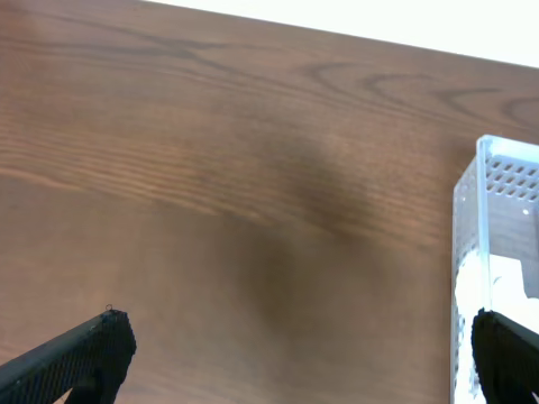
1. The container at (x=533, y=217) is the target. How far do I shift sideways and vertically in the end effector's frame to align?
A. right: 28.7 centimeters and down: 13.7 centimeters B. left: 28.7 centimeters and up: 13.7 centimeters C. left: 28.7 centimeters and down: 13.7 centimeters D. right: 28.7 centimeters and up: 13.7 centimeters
A
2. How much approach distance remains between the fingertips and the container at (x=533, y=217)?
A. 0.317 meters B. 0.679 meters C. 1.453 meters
A
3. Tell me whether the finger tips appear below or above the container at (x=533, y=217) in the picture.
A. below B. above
A
